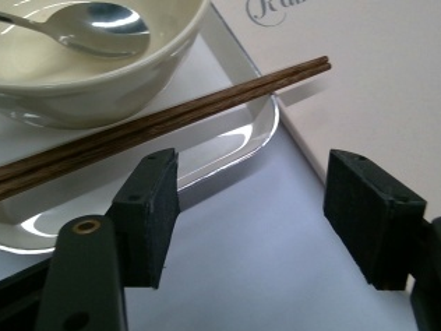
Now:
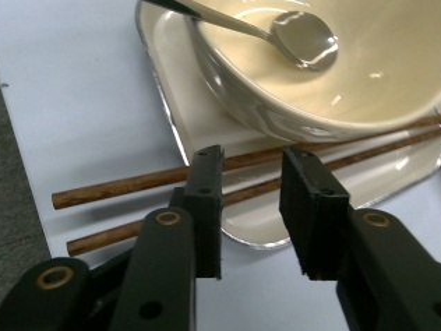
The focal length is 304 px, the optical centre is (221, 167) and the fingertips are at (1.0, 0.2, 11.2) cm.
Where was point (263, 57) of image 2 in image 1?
[63, 53]
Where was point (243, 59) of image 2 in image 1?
[38, 57]
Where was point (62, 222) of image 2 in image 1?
out of view
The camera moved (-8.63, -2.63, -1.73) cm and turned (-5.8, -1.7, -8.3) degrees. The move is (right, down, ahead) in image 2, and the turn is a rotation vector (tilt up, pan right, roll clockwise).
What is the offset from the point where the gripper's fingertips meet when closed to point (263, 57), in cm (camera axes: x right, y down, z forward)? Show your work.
Same point in image 1: (63, 53)
Lens distortion: small
Without the rotation = (63, 53) rotated by (5.8, 1.7, 8.3) degrees = (88, -4)
Disparity in x = 88 - 263 = -175 px
Pixels from centre = 88 - 221 = -133 px
Depth = (focal length · move right - pixels from centre · move ahead) / disparity = (304 · (-8.63) - (-133) · (-1.73)) / (-175) = (-2623.52 - 230.09) / (-175) = -2853.61 / (-175) = 16.3 cm
Right of the camera = (x - centre x) · depth / focal length = (263 - 221) · 16.3 / 304 = 2.3 cm
Down from the camera = (y - centre y) · depth / focal length = (57 - 167) · 16.3 / 304 = -5.9 cm
Offset = (right, down, depth) - fingertips = (2.3, -5.9, 16.3) - (1.0, 0.2, 11.2) = (1.3, -6.1, 5.1) cm
Would the fingertips close on that exact spot? no
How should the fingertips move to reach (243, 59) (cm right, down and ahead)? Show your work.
Same point in image 1: (38, 57)
Lens distortion: small
Without the rotation = (38, 57) rotated by (5.8, 1.7, 8.3) degrees = (62, -3)
Disparity in x = 62 - 243 = -181 px
Pixels from centre = 62 - 221 = -159 px
Depth = (focal length · move right - pixels from centre · move ahead) / disparity = (304 · (-8.63) - (-159) · (-1.73)) / (-181) = (-2623.52 - 275.07) / (-181) = -2898.59 / (-181) = 16.0 cm
Right of the camera = (x - centre x) · depth / focal length = (243 - 221) · 16.0 / 304 = 1.2 cm
Down from the camera = (y - centre y) · depth / focal length = (59 - 167) · 16.0 / 304 = -5.7 cm
Offset = (right, down, depth) - fingertips = (1.2, -5.7, 16.0) - (1.0, 0.2, 11.2) = (0.2, -5.9, 4.8) cm
Would the fingertips close on that exact spot? no
